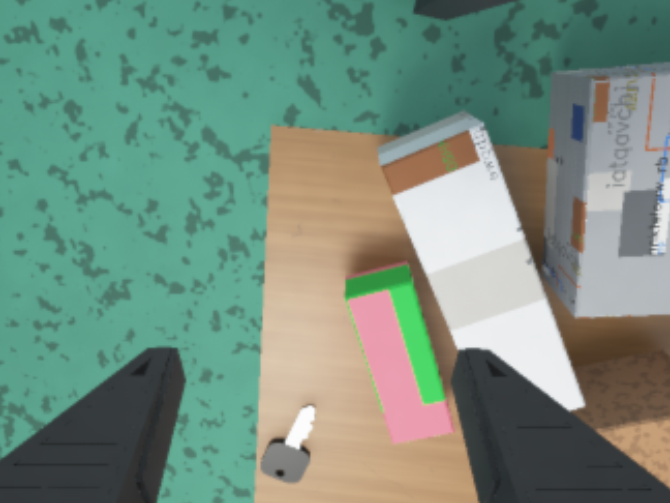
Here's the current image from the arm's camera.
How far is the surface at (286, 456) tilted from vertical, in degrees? Approximately 89°
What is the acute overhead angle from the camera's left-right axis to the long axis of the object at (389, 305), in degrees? Approximately 73°
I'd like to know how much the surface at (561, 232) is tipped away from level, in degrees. Approximately 90°
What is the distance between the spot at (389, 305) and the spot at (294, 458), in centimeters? Approximately 9 centimetres
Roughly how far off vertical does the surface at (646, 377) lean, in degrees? Approximately 0°
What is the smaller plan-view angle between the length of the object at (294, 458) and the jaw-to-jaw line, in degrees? Approximately 68°
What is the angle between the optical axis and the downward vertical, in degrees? Approximately 23°
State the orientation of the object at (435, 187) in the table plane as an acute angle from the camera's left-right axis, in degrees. Approximately 66°
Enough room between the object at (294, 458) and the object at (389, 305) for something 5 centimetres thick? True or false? False
